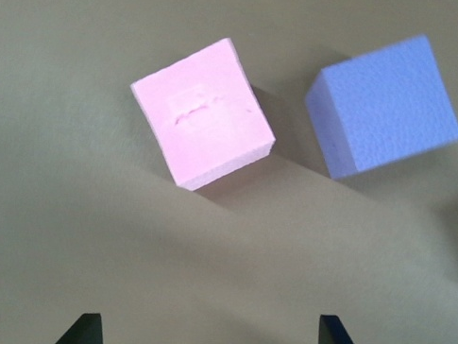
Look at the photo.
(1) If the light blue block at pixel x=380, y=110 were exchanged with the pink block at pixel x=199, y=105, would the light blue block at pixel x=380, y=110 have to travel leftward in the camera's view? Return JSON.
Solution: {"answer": "yes"}
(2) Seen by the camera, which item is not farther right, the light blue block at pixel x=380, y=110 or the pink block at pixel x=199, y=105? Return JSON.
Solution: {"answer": "the pink block"}
